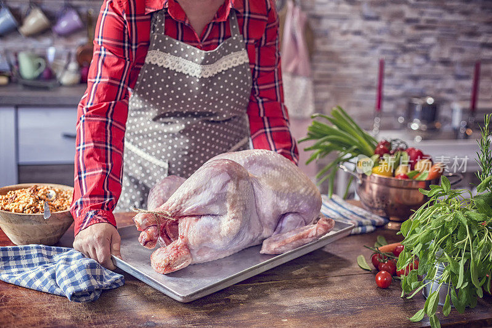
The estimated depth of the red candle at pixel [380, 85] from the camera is 2.84 m.
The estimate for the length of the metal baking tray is 0.47 m.
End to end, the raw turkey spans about 0.38 m.
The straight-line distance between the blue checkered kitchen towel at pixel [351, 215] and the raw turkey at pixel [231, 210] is 0.44 m.
